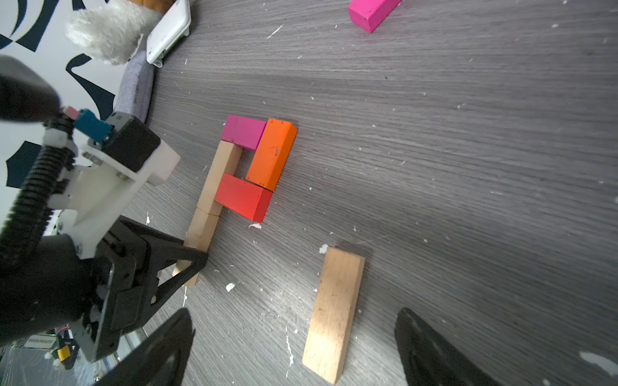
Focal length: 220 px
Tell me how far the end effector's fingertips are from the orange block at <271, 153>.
5.4in
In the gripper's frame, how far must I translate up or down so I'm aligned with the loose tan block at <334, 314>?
Down: 1.6in
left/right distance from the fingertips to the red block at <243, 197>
Left: 2.1in
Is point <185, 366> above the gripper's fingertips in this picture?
No
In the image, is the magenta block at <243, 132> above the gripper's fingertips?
Yes
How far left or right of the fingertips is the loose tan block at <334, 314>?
Right: 0.9in
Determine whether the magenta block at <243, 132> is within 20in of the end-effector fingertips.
Yes
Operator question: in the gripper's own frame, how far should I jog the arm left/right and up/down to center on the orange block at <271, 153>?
Left: 1.0in, up: 1.2in
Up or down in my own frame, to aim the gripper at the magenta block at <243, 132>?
Up
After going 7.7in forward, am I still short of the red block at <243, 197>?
No
